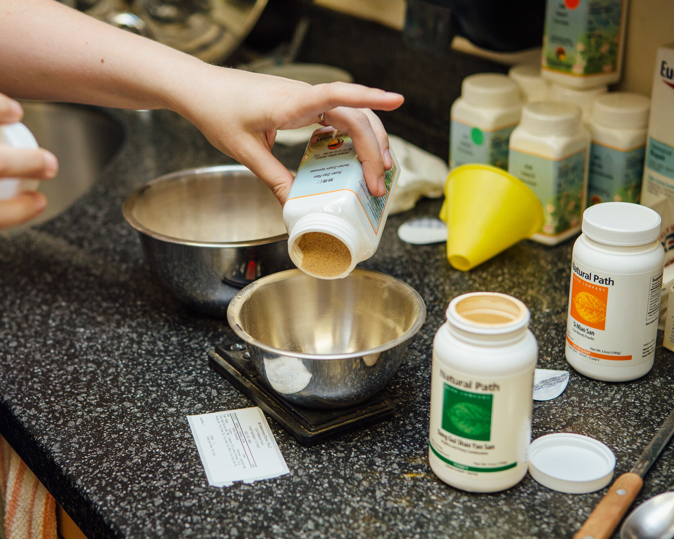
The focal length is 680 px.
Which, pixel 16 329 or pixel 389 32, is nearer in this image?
pixel 16 329

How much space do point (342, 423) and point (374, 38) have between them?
989 millimetres

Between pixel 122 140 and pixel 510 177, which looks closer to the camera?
pixel 510 177

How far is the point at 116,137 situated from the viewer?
1.60 metres

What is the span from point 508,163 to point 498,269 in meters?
0.18

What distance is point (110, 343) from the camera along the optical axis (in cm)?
86

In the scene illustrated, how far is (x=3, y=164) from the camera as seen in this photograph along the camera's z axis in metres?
0.58

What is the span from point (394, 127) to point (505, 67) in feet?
1.00

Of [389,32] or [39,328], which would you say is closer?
[39,328]

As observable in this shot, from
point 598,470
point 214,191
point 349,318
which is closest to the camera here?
point 598,470

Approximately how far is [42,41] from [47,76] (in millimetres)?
42

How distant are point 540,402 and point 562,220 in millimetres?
382

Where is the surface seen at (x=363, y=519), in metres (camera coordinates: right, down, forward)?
(0.02, 0.21, 0.58)

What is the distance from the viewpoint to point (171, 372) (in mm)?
798

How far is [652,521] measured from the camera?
0.55 metres

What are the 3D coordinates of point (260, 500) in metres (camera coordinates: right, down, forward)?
(-0.07, 0.21, 0.61)

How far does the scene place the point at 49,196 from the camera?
1683 mm

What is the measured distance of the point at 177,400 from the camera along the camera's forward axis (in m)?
0.75

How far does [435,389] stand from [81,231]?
80 centimetres

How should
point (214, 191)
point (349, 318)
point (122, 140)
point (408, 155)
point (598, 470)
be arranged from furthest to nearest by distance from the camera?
1. point (122, 140)
2. point (408, 155)
3. point (214, 191)
4. point (349, 318)
5. point (598, 470)

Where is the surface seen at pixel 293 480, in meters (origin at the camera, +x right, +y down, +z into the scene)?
(-0.04, 0.19, 0.63)

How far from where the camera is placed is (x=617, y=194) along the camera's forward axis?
983mm

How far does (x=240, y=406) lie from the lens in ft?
2.41
